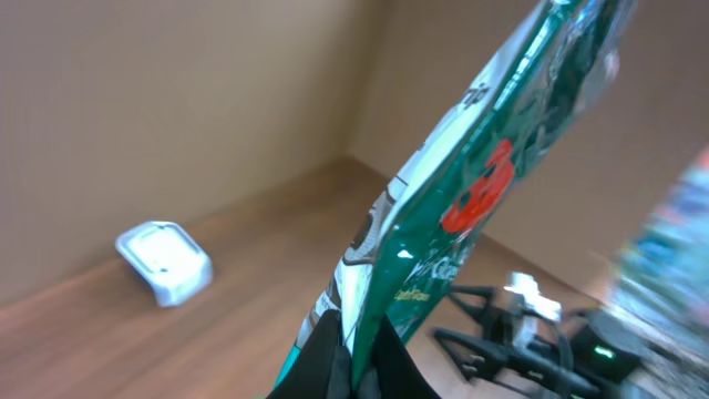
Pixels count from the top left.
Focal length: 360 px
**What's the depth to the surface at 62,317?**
54.5 cm.

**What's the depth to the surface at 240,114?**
71.8 cm.

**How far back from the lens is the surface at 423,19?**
89.7 cm.

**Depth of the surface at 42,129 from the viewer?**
45.6 cm.

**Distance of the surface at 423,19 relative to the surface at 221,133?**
57.6 cm.

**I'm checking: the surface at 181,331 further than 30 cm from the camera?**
Yes.

